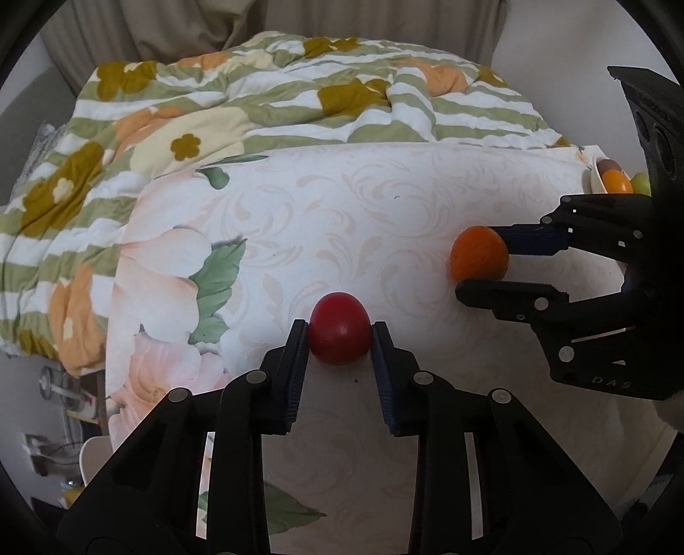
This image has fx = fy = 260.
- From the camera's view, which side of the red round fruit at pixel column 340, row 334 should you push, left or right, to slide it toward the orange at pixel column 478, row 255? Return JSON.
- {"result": "left"}
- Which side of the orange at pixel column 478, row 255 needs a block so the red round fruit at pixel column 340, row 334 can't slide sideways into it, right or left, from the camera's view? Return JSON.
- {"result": "left"}
